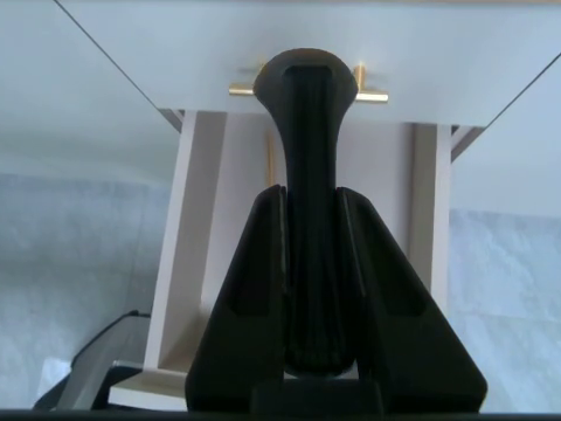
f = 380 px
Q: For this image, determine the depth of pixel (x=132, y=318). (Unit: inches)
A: I'd say 35.4 inches.
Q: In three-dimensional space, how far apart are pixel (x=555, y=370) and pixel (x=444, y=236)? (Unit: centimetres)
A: Around 64.7 centimetres.
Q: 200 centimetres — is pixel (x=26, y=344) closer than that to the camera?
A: Yes
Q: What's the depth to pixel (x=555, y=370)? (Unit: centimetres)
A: Looks like 84.5 centimetres.
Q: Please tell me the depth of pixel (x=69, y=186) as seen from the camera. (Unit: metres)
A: 1.089 metres from the camera.
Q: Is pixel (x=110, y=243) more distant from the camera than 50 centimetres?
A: Yes
